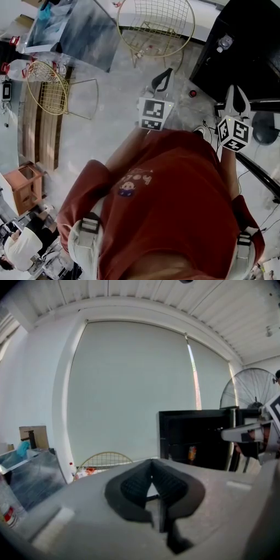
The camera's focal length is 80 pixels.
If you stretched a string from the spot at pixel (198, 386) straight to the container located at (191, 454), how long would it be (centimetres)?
101.5
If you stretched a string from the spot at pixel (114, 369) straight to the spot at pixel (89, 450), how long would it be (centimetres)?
92.9
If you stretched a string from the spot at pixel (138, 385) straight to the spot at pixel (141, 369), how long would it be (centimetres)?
20.0
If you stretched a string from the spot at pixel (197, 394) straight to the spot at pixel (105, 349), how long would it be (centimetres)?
134.9
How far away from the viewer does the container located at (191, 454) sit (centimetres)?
53.3
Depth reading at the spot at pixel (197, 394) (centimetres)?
100.5
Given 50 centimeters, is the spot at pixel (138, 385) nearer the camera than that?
no
